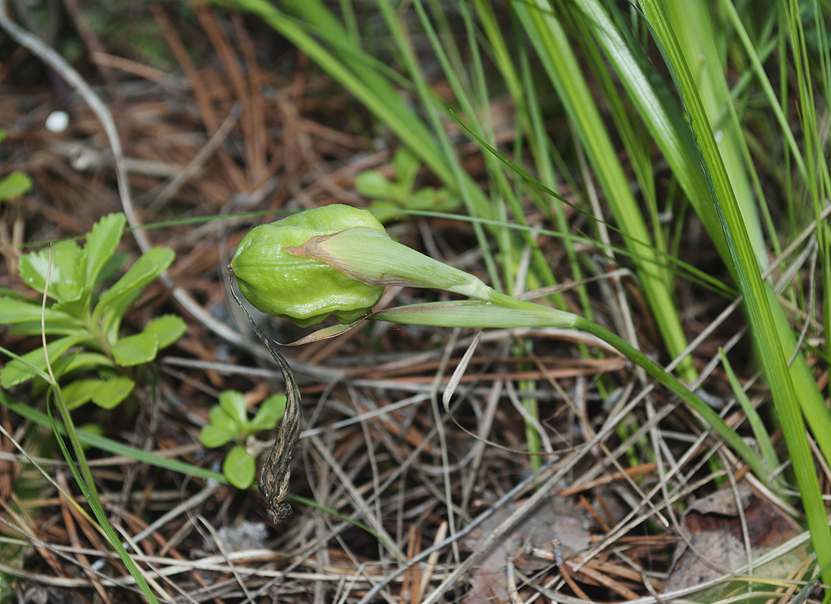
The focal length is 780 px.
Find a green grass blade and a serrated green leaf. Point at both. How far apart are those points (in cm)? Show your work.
Green grass blade: at (752, 417), depth ≈ 16.1 cm
Serrated green leaf: at (131, 286), depth ≈ 16.9 cm
Offset in the image plane ≈ 13.4 cm
Depth offset = 16.9 - 16.1 = 0.8 cm
Straight-line distance = sqrt(offset in the image plane^2 + depth offset^2) = sqrt(13.4^2 + 0.8^2) = 13.4 cm
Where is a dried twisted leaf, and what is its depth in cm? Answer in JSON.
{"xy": [285, 436], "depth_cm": 14.7}
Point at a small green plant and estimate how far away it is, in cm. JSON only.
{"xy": [403, 189], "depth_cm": 22.9}
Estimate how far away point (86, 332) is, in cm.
17.6
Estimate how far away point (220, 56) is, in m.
0.28
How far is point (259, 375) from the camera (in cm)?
20.2
